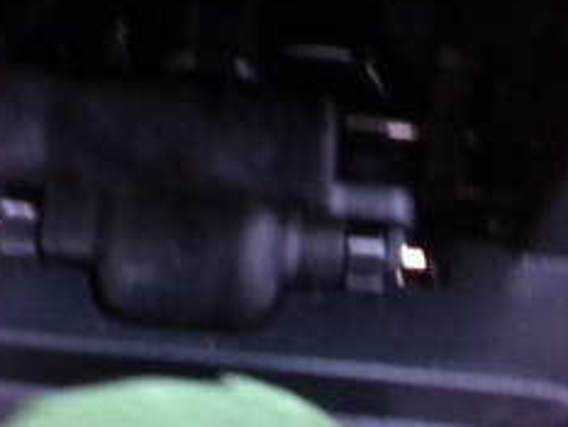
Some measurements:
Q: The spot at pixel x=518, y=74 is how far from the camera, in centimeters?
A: 9.3
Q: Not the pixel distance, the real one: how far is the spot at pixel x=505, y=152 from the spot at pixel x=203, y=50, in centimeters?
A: 4.2
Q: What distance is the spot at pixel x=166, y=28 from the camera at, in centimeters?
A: 9.7
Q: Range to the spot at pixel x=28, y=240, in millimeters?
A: 94
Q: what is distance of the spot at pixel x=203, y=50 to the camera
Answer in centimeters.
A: 9.5
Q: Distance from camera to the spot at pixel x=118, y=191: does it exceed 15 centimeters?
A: no
